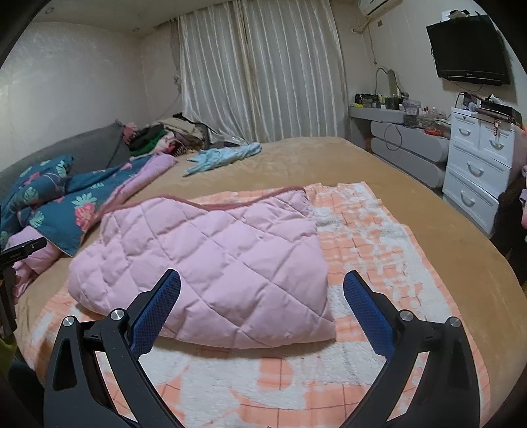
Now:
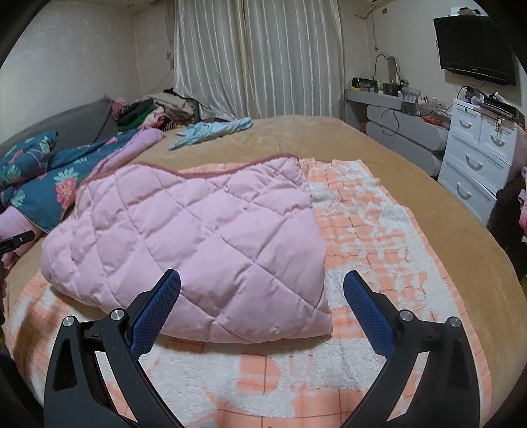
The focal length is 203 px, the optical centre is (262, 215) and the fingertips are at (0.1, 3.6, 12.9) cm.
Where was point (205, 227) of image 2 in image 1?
[228, 254]
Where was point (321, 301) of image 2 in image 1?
[325, 310]
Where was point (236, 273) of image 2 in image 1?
[257, 291]
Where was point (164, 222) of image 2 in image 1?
[192, 250]
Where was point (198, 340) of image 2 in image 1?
[225, 346]
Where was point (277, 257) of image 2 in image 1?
[289, 277]
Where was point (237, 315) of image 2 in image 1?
[258, 323]
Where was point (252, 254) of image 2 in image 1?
[269, 275]
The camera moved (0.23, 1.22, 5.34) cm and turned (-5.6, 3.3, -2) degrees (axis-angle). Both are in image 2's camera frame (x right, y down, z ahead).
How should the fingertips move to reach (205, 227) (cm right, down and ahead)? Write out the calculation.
In image 1: (228, 254)
Lens distortion: too large to triangulate
Depth ~ 24.6 cm
Right of the camera ~ -7.1 cm
Down from the camera ~ 1.5 cm
Offset = (right, down, depth) - fingertips = (-7.1, 1.5, 24.6) - (0.1, 3.6, 12.9) = (-7.2, -2.1, 11.7) cm
If I closed now, would that point be between the fingertips? no
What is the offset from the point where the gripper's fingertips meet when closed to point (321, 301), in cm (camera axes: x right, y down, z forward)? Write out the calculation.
In image 1: (325, 310)
Lens distortion: too large to triangulate
Depth ~ 18.4 cm
Right of the camera ~ 6.0 cm
Down from the camera ~ 8.6 cm
Offset = (right, down, depth) - fingertips = (6.0, 8.6, 18.4) - (0.1, 3.6, 12.9) = (5.9, 5.0, 5.5) cm
If I closed now, would that point be between the fingertips? no
